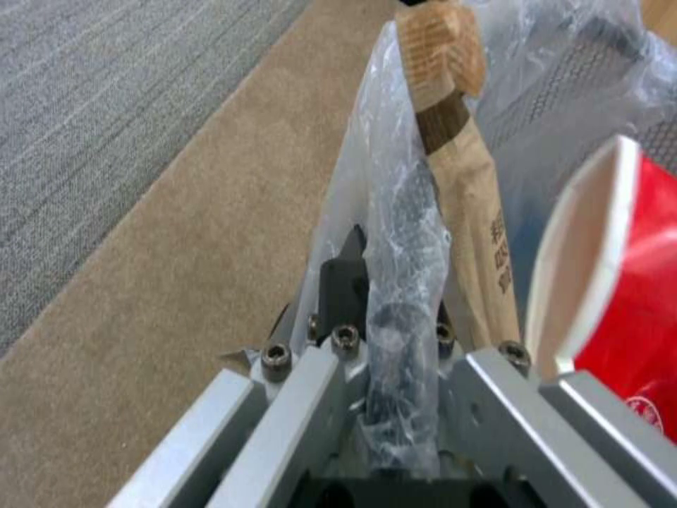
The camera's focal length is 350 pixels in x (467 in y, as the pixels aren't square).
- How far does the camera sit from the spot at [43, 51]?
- Approx. 0.586 meters
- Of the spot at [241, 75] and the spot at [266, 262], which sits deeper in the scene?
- The spot at [241, 75]
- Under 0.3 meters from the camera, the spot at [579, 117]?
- Yes
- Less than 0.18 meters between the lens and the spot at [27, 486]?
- No
